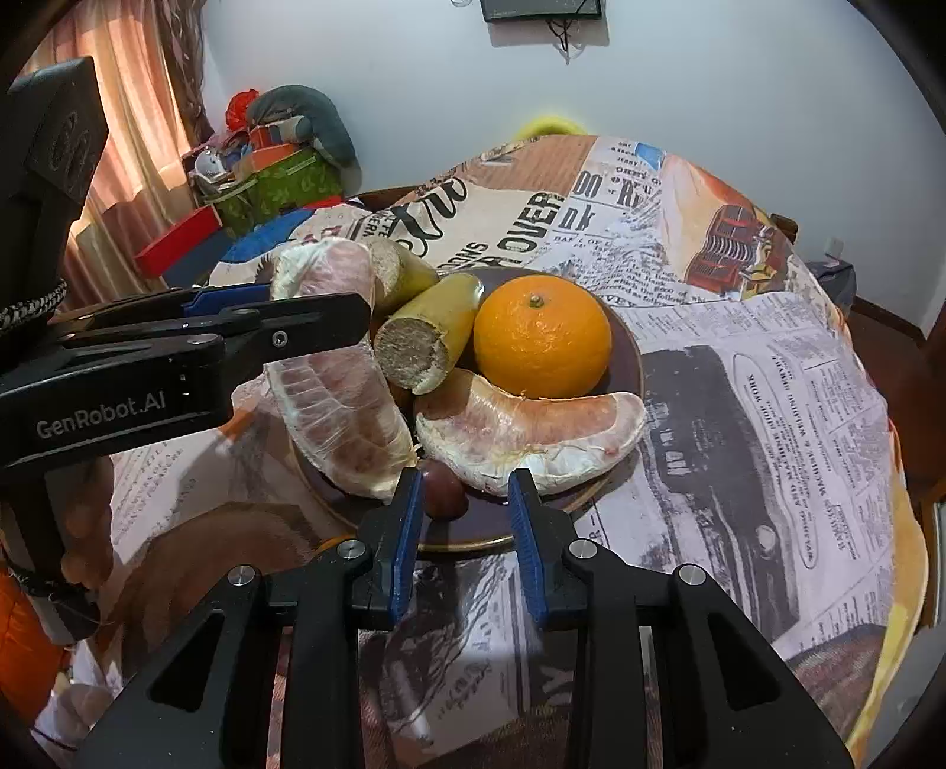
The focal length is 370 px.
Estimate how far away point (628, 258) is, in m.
0.278
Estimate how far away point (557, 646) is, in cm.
10.6
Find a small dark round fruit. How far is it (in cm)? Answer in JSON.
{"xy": [444, 497], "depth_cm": 14.0}
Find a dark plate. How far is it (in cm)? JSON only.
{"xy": [480, 532], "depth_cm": 13.6}
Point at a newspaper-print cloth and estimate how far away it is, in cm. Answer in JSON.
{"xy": [763, 474], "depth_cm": 13.4}
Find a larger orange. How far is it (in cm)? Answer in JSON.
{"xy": [540, 329], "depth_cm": 14.9}
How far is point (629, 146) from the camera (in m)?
0.434
